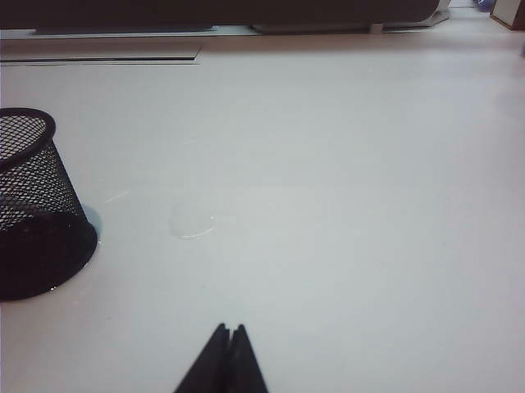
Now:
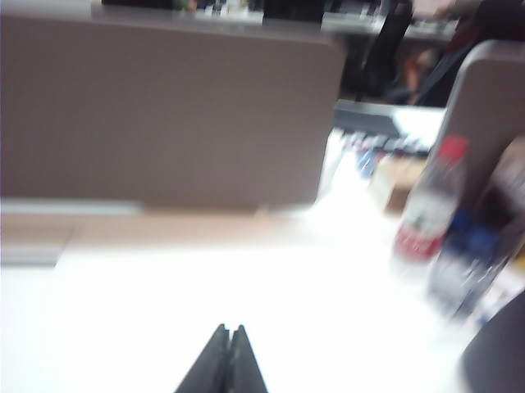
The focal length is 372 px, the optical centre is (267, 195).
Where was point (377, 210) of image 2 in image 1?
[501, 33]
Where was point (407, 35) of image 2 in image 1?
out of view
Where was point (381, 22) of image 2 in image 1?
out of view
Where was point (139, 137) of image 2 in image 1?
out of view
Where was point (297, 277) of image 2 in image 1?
[420, 66]
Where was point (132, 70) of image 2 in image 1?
out of view
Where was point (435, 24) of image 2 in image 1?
out of view
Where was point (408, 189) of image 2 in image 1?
out of view
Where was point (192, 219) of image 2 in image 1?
[306, 39]
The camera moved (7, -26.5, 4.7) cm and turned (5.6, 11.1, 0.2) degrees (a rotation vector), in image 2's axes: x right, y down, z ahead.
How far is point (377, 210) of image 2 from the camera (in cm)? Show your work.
Match in image 1: (501, 33)
Lens distortion: small
Corrected for the turn = (501, 33) rotated by (-5.6, -11.1, -0.2) degrees = (404, 87)
Disparity in y = 87 − 210 = -123 px
Pixels from centre = 87 − 195 = -108 px
Depth = (focal length × move down − pixels from centre × move ahead) ÷ disparity = (372 × (-26.5) − (-108) × 4.7) ÷ (-123) = (-9858 − (-507.6)) ÷ (-123) = -9350.4 ÷ (-123) = 76.0 cm
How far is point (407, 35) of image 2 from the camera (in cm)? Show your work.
Match in image 1: out of view, so can't triangulate
Depth by eye ≈ 262.8 cm
